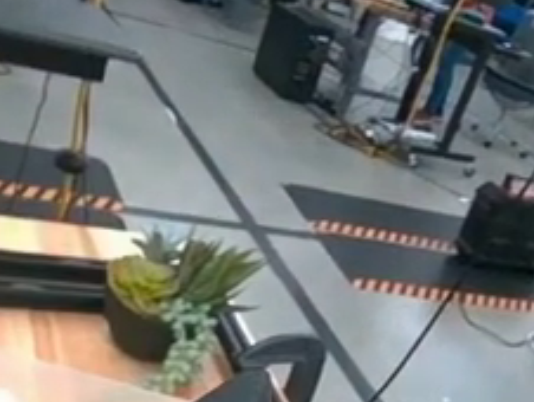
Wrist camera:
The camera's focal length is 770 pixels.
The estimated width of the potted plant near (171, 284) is 11.3cm.
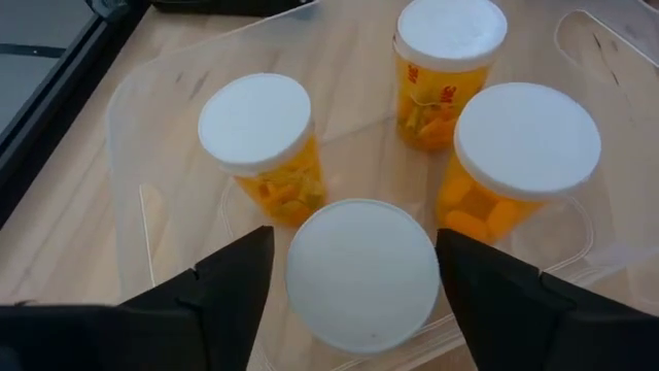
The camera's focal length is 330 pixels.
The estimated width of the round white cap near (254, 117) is 4.2cm.
